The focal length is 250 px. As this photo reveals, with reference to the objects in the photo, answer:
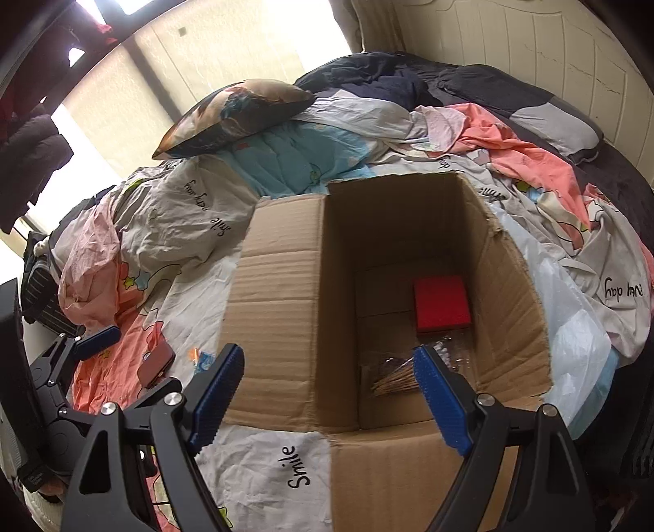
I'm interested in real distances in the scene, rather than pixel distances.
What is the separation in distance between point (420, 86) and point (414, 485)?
775mm

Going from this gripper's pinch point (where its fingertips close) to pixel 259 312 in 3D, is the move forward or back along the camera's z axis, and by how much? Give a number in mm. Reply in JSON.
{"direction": "forward", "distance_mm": 67}

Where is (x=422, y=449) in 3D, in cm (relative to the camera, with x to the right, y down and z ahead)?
(5.6, 10.1, 11.7)

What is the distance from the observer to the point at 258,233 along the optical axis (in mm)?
250

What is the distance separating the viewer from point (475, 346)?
274 millimetres

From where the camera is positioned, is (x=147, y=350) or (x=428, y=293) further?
(x=147, y=350)

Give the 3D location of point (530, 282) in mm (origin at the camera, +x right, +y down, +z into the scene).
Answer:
(160, 2, 150)

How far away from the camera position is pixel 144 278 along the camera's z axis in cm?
49.8

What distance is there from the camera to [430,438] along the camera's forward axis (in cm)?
12.0

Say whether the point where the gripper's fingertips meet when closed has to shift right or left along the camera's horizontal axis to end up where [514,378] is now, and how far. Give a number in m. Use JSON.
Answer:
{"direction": "right", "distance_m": 0.169}

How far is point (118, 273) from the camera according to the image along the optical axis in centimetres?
48.4

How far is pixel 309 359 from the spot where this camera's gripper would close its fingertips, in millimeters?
47

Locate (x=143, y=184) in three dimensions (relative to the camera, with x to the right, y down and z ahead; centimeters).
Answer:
(-49.2, -25.4, 50.1)

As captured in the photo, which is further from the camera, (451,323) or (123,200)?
(123,200)

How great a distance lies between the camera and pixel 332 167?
1.735 ft

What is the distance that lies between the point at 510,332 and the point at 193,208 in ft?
1.95

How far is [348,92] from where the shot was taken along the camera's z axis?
0.55 m

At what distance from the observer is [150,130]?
872mm

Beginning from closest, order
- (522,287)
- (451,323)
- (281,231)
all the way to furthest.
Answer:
(522,287)
(281,231)
(451,323)

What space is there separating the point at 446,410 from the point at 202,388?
89 mm

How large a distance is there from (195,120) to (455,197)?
0.56 m

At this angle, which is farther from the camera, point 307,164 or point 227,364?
point 307,164

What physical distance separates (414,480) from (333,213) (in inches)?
10.61

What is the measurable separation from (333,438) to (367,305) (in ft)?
0.73

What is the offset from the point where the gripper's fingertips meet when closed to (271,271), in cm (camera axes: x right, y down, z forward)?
(-5.1, -4.4, 8.8)

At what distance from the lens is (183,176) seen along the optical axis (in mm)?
515

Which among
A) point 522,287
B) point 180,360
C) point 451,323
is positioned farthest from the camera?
point 180,360
